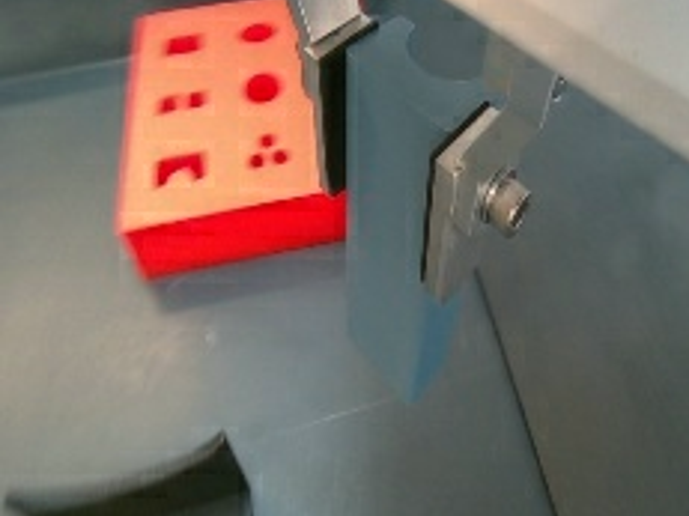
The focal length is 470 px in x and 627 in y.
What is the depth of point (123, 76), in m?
0.52
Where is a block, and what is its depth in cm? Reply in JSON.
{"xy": [219, 150], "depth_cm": 40.4}
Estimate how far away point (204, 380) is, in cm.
36.6
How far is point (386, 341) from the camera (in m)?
0.18
